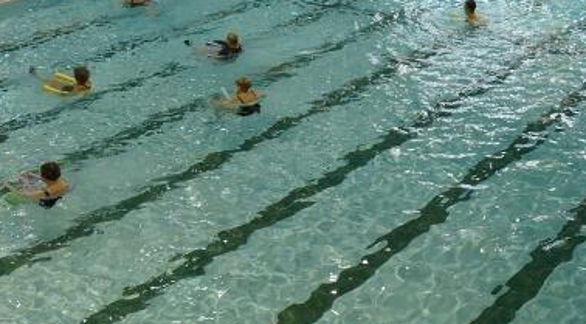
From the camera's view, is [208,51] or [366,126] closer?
[366,126]

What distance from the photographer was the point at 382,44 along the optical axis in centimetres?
975

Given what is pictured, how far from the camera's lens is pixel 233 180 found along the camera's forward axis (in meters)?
6.75

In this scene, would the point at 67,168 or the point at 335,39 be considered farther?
the point at 335,39

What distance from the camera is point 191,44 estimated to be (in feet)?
31.5

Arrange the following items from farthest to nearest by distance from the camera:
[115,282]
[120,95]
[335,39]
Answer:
1. [335,39]
2. [120,95]
3. [115,282]

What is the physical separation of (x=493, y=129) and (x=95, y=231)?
345cm

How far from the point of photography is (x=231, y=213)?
6.29m

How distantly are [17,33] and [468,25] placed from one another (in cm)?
512

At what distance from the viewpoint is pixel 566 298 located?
5.24 metres

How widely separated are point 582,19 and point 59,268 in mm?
7310

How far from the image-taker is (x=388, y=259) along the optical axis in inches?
222

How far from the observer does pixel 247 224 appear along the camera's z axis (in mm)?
6132

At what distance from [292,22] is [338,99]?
253 cm

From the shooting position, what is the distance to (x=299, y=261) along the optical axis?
5.68 m

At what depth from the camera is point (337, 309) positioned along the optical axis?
17.0 ft

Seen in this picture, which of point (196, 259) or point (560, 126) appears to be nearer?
point (196, 259)

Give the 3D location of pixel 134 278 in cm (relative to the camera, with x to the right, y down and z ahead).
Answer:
(-97, 71, 553)

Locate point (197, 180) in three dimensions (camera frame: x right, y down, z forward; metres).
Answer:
(-0.71, 0.14, 6.75)

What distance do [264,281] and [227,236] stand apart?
2.03 feet

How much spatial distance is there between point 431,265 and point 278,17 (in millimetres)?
5688

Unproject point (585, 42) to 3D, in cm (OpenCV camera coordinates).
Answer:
(319, -130, 966)

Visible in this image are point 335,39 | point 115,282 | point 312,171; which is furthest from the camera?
point 335,39
